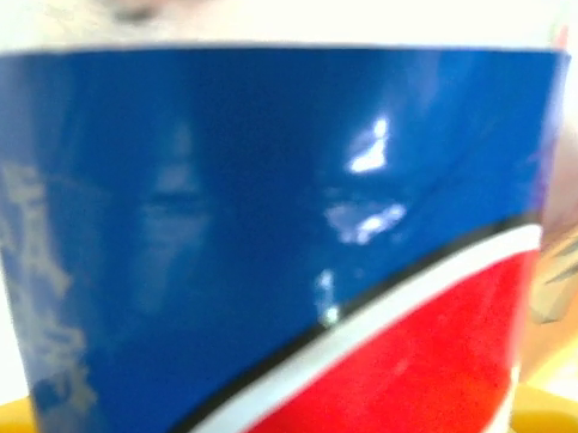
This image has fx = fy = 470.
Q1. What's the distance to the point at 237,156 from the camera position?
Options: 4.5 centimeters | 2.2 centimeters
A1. 4.5 centimeters

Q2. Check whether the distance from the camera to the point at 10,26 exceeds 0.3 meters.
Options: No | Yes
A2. No

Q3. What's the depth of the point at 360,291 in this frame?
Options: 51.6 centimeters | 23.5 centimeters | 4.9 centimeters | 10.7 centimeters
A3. 4.9 centimeters

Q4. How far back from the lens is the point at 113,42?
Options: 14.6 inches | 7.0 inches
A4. 7.0 inches

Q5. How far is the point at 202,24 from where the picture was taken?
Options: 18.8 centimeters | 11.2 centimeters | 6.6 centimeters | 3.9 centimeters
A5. 18.8 centimeters

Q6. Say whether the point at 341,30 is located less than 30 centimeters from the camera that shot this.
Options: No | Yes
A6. Yes

